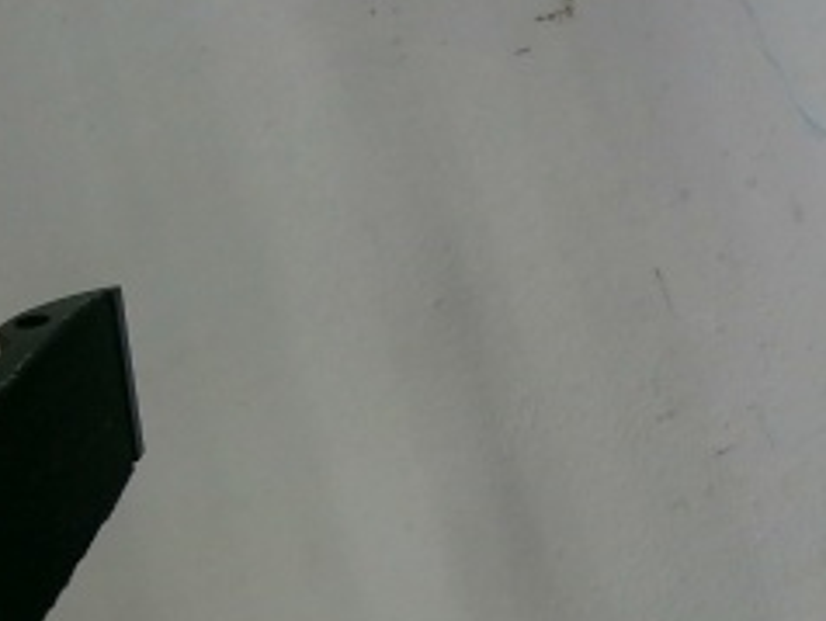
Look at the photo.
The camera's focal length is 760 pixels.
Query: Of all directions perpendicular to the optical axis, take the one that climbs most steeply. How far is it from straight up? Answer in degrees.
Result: About 87°.
